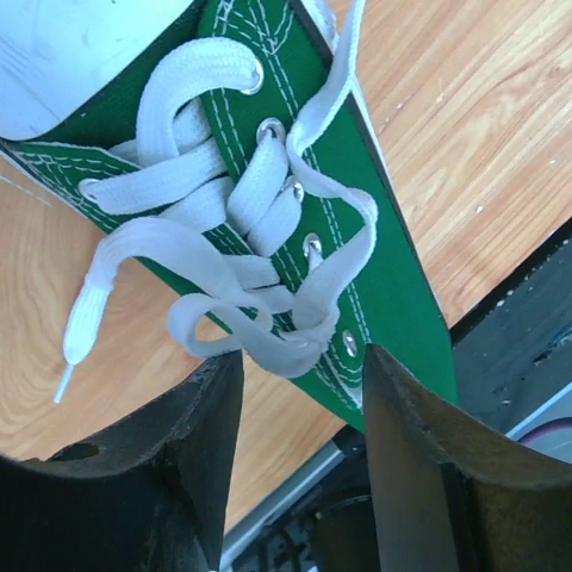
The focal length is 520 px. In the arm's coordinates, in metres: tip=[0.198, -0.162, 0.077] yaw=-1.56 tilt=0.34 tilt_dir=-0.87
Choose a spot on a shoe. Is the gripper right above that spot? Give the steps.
Shoe: at (173, 107)
Where the gripper would land: (302, 351)
Offset right in the image ~ -0.026 m
Offset up in the image ~ 0.066 m
Image right, in the arm's axes = (cos(yaw), sin(yaw)) = (cos(-1.56), sin(-1.56)) = (0.011, -1.000)
Image up, in the arm's axes = (-sin(yaw), cos(yaw)) = (1.000, 0.011)
Move = offset right * image right + offset up * image up = -0.026 * (0.011, -1.000) + 0.066 * (1.000, 0.011) = (0.066, 0.027) m
New position = tip + move = (0.198, -0.162) + (0.066, 0.027) = (0.264, -0.135) m
Length of the move = sqrt(0.066**2 + 0.027**2) = 0.071 m
Lined up (within 0.02 m)? 0.071 >= 0.02, so no
